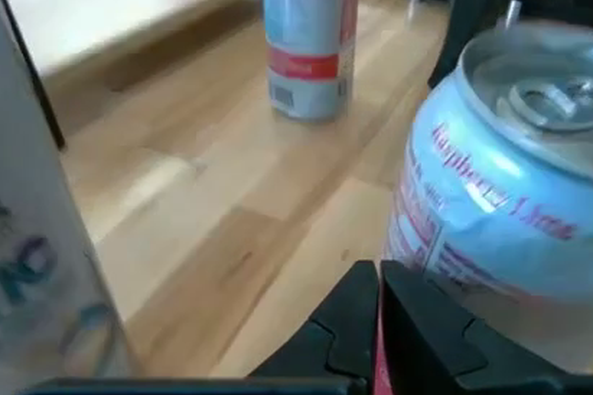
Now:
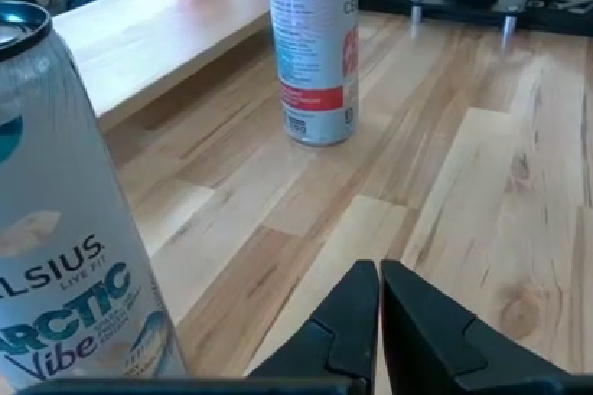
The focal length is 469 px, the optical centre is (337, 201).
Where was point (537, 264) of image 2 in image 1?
hidden
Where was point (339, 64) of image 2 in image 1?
[336, 28]
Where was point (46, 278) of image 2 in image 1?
out of view
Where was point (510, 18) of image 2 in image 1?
[515, 2]
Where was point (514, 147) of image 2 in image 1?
hidden
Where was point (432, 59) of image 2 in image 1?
[430, 41]
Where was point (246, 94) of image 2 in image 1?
[228, 61]
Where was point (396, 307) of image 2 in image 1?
on the gripper
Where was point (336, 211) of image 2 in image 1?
[324, 193]
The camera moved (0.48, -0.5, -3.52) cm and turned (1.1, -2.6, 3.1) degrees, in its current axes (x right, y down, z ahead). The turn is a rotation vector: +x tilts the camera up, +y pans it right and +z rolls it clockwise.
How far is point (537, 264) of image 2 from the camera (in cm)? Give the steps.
Same point in image 1: hidden, so can't triangulate
Depth ≈ 25.5 cm
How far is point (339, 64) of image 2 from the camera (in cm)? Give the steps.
Same point in image 1: (336, 28)
Lens distortion: small
With the camera's turn undone = (336, 28) rotated by (-1.1, 2.6, -3.1) degrees = (348, 38)
Shift in y = 38 − 64 = -26 px
Pixels from centre = 38 − 201 = -163 px
Depth = (focal length × move down − pixels from centre × move ahead) / shift = (469 × (-0.5) − (-163) × (-3.52)) / (-26) = (-234.5 − 573.76) / (-26) = -808.26 / (-26) = 31.1 cm
